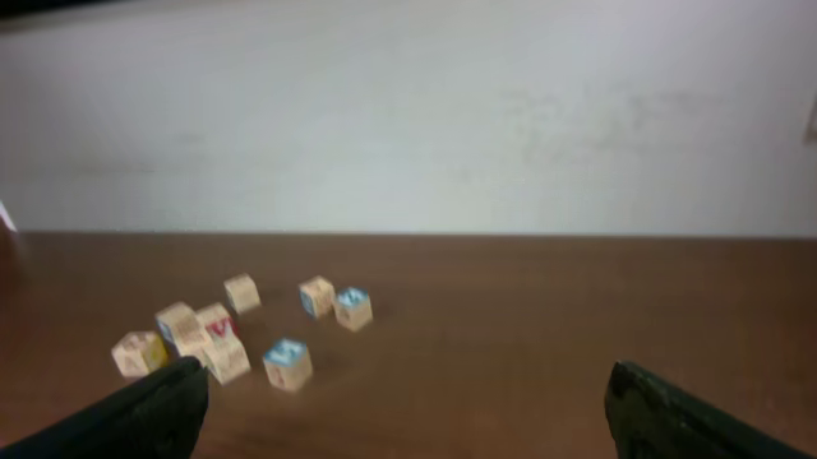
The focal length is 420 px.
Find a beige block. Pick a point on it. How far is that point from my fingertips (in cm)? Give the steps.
Where the fingertips would meet: pixel (403, 380), depth ≈ 9.5 cm
Beige block: pixel (243, 292), depth ≈ 50.2 cm
Ahead = object depth - fingertip depth = 50.2 - 9.5 = 40.7 cm
Right of the fingertips ≈ -19.6 cm
Down from the fingertips ≈ 4.4 cm
Straight-line distance = √(ahead² + right² + down²) = √(40.7² + (-19.6)² + 4.4²) = 45.4 cm
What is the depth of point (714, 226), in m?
0.569
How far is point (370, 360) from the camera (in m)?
0.407
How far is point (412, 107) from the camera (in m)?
0.597
